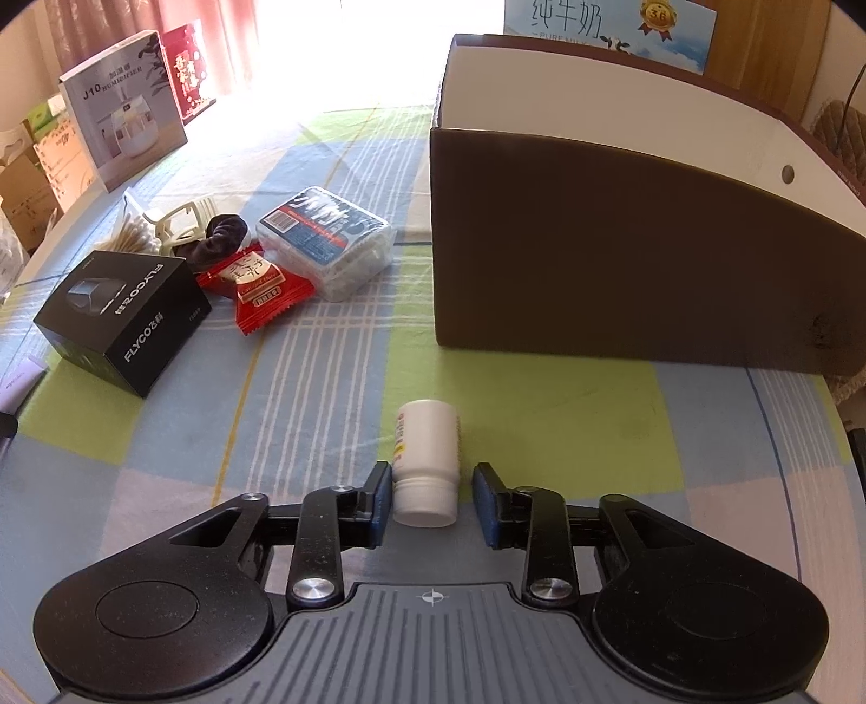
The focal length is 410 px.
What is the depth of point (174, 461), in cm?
17.7
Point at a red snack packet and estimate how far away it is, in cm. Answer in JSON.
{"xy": [263, 289], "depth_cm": 21.8}
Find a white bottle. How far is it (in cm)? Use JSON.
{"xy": [425, 463], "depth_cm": 13.1}
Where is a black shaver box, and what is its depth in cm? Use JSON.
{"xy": [124, 311], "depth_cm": 18.1}
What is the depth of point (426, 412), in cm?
14.4
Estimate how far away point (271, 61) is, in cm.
103.2
